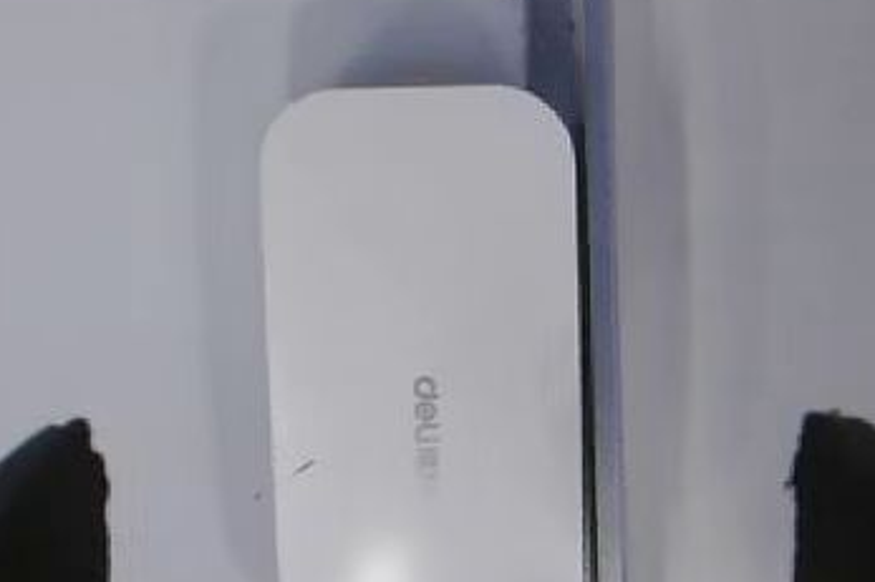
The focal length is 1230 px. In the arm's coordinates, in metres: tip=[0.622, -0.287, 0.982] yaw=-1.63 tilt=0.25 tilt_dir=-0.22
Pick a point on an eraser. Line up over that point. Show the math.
Eraser: pixel (427, 401)
Spot straight below the gripper: (411, 258)
Error right in the picture ≈ 0.003 m
Error up in the picture ≈ -0.029 m
Picture right, in the arm's axes = (cos(yaw), sin(yaw)) = (cos(-1.63), sin(-1.63)) = (-0.059, -0.998)
Picture up, in the arm's axes = (-sin(yaw), cos(yaw)) = (0.998, -0.059)
Move = error right · picture right + error up · picture up = 0.003 · (-0.059, -0.998) + (-0.029) · (0.998, -0.059) = (-0.029, -0.001) m
New position = tip + move = (0.622, -0.287) + (-0.029, -0.001) = (0.593, -0.288) m
Distance to move = √((-0.029)² + (-0.001)²) = 0.029 m
Lined up before moving (within 0.02 m)? 0.029 ≥ 0.02, so no
